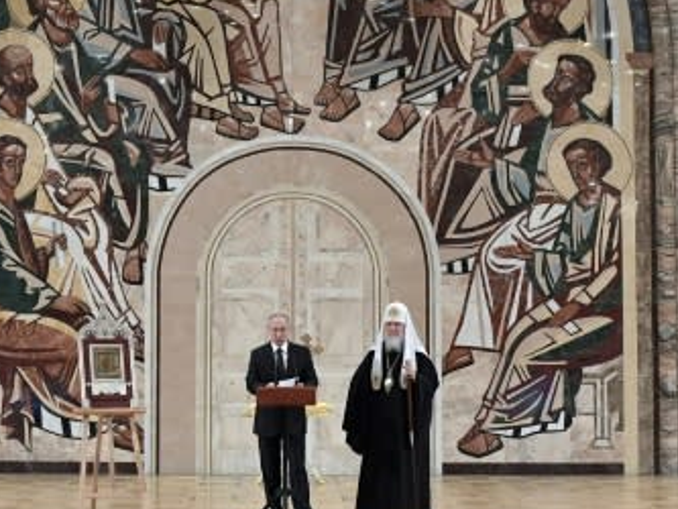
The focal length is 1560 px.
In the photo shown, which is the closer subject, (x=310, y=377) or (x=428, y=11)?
(x=310, y=377)

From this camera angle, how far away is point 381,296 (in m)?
14.8

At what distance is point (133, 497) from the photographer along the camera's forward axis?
12114 millimetres

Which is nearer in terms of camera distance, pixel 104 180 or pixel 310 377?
pixel 310 377

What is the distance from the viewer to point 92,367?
35.3 feet

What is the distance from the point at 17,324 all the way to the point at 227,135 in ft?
8.71

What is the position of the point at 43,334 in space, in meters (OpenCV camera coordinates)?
(-2.76, 0.75, 14.52)

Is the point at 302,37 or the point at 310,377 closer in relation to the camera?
the point at 310,377

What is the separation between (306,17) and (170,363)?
354 cm

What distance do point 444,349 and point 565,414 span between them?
127cm

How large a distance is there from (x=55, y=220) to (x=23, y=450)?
2.17 m

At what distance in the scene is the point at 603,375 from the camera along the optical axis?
48.2 feet

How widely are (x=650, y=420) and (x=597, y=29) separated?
147 inches

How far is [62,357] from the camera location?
47.6 feet

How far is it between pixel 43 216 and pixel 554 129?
192 inches

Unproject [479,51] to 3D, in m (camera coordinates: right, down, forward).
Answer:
(1.33, -1.92, 14.89)

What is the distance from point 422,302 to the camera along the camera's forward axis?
14.7 m

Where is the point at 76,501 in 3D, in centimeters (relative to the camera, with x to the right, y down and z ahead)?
(-198, 187, 1173)

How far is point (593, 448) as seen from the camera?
14670 mm

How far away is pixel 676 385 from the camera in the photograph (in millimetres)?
14624

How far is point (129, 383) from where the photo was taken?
11152 mm
